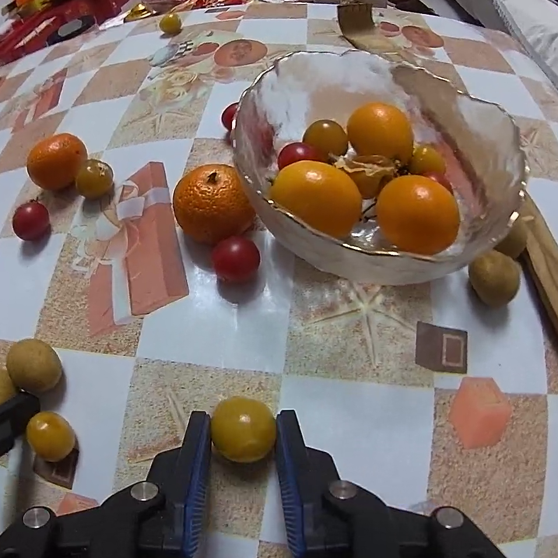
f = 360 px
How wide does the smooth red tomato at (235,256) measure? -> 0.8 in
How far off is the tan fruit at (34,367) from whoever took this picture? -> 5.4 in
